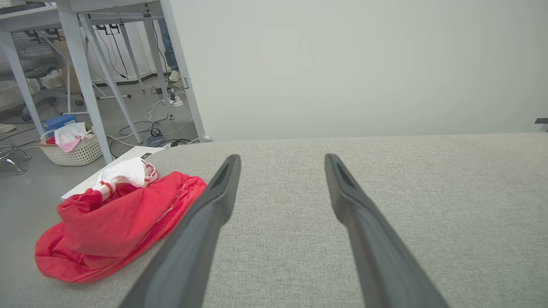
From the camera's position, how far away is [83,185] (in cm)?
68.8

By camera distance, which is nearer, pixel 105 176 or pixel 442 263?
pixel 442 263

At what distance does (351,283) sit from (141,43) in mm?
3146

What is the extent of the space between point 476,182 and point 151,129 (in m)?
1.512

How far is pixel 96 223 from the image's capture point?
0.601 ft

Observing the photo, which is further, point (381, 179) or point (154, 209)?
point (381, 179)

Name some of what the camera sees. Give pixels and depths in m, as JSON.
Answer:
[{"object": "white basket", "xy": [78, 157], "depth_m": 1.056}, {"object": "garment", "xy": [111, 223], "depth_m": 0.197}]

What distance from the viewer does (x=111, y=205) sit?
20.9 centimetres

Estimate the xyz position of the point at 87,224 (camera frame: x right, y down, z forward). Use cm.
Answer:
(-16.4, 6.9, 17.7)

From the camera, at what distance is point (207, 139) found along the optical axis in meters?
0.770

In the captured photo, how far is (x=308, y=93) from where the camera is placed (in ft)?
2.123

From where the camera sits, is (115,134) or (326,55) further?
(115,134)

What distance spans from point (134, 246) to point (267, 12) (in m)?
0.579

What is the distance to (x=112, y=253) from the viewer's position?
202 mm

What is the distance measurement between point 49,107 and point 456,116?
3.222 m

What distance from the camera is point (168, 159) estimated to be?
44.6cm

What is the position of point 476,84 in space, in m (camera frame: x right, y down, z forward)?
(0.599, -0.186, 0.588)

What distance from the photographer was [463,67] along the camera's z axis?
56.9 cm
